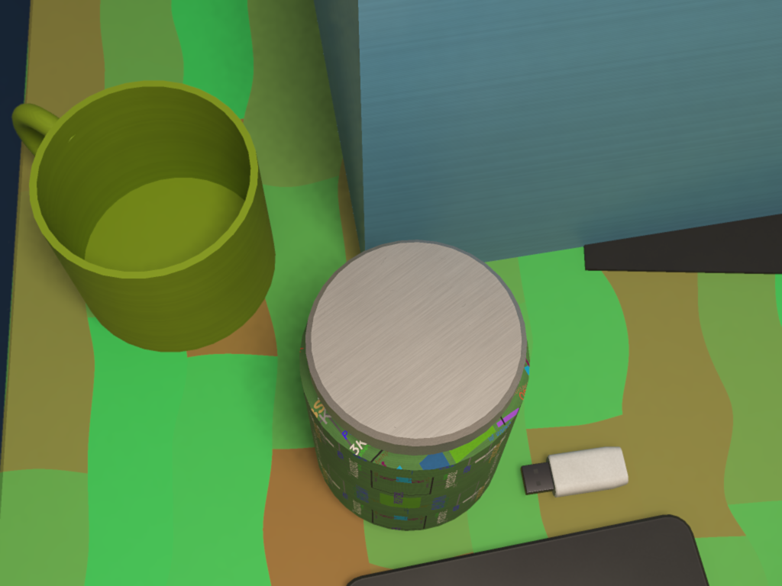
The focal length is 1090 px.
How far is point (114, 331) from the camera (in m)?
0.491
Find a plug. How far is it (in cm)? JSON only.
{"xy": [576, 472], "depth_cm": 46.4}
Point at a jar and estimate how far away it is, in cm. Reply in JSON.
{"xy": [412, 381], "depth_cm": 35.7}
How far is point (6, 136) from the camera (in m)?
1.592
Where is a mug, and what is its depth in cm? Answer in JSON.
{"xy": [153, 210], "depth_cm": 51.9}
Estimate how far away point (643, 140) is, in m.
0.434
